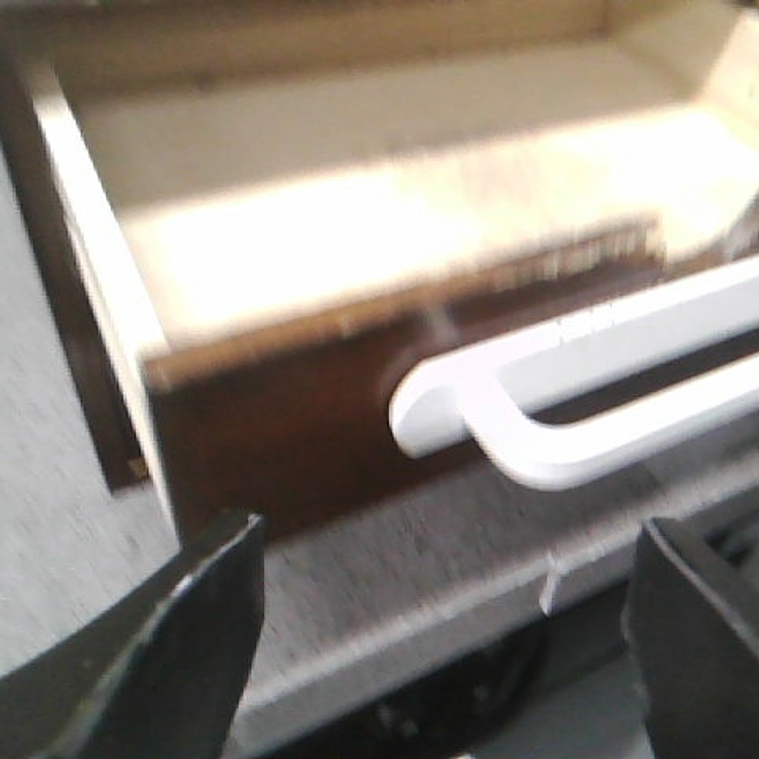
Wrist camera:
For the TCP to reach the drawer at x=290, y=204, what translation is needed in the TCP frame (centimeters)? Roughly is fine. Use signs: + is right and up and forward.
-6, +1, +22

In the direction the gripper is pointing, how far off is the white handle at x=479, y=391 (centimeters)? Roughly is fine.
8

